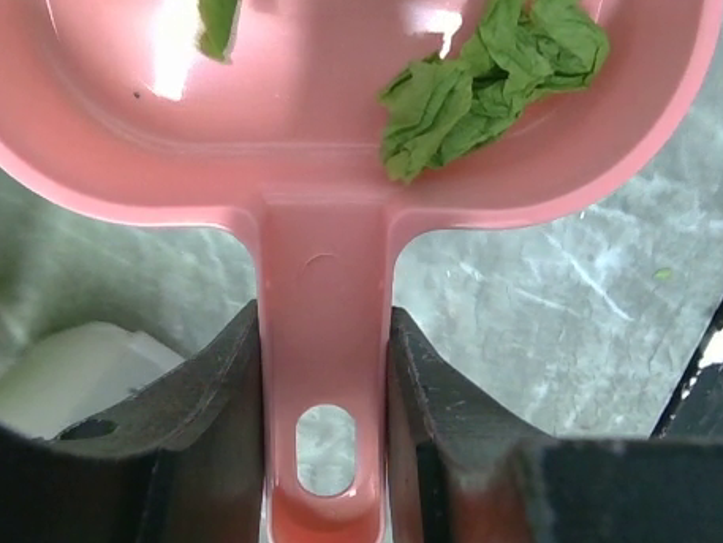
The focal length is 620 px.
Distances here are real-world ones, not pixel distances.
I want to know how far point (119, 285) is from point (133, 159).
~13.2 centimeters

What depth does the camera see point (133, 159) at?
~13.0 centimeters

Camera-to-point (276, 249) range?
~12.1 centimeters

